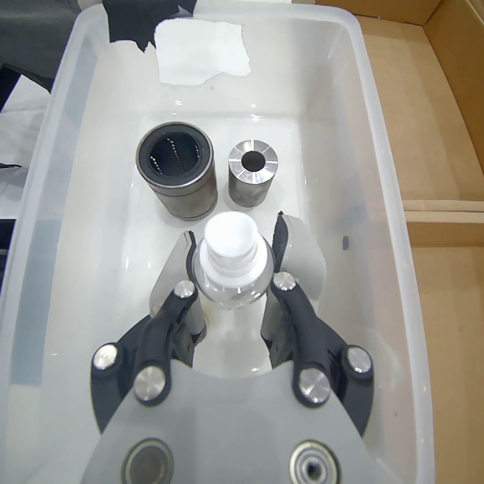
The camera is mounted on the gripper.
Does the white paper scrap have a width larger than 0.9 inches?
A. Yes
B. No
A
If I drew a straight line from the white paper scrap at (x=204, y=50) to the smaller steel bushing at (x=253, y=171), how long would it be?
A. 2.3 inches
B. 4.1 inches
B
